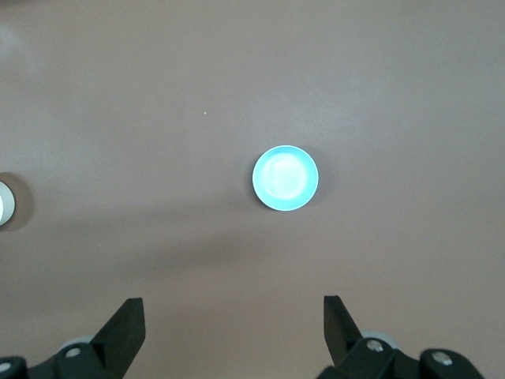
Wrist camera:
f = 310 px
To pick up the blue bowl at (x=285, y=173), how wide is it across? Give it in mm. The width across the blue bowl at (x=285, y=173) works out to 121 mm.
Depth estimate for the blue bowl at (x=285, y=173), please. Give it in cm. Looking through the camera, the blue bowl at (x=285, y=173) is about 58.4 cm away.
